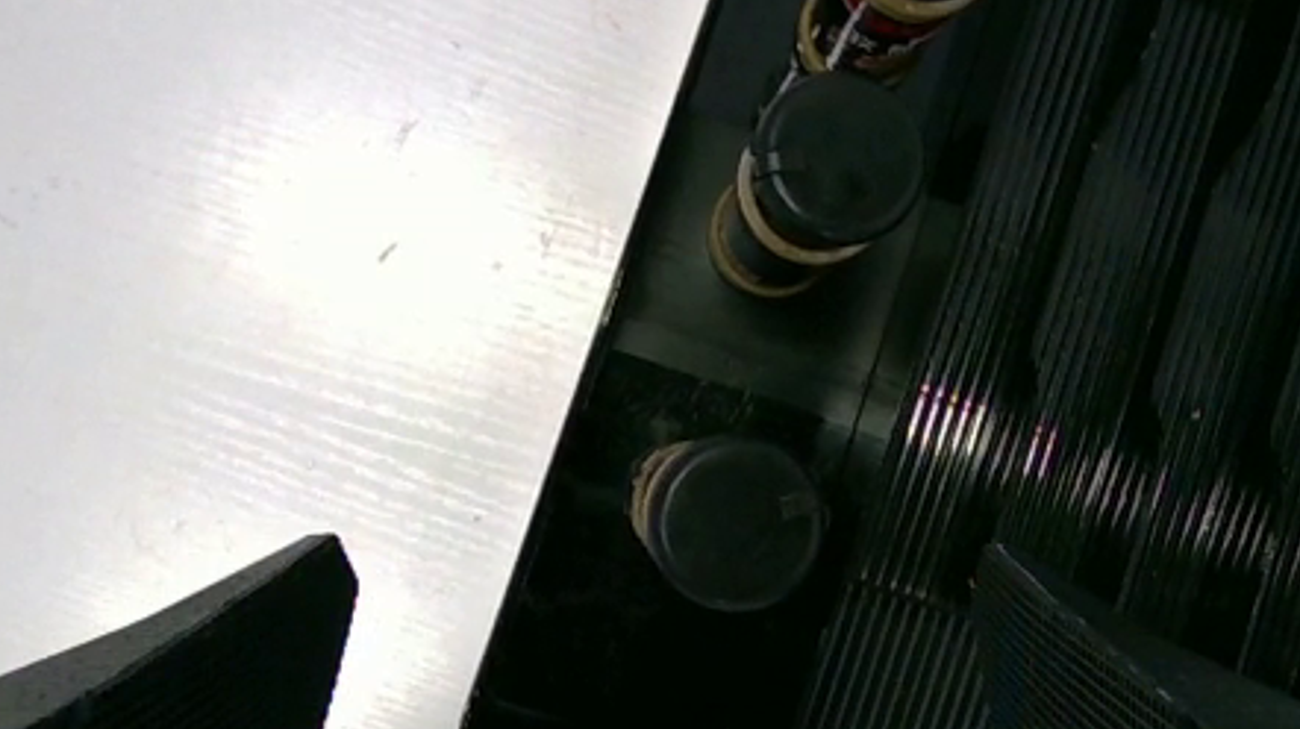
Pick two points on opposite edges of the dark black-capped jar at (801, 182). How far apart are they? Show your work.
Actual size: about 3.7 cm
Opposite edges: (746, 153), (889, 229)
Apparent size = sqrt((889 - 746)^2 + (229 - 153)^2) = 162 px
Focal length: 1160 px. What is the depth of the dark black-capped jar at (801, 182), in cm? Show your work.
Depth = focal length * actual size / apparent size = 1160 * 3.7 / 162 = 26.5 cm
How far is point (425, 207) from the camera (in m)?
0.358
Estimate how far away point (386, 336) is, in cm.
35.6
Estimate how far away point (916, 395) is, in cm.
36.1
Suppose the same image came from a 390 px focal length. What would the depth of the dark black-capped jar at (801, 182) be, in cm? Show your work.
Depth = focal length * actual size / apparent size = 390 * 3.7 / 162 = 8.9 cm
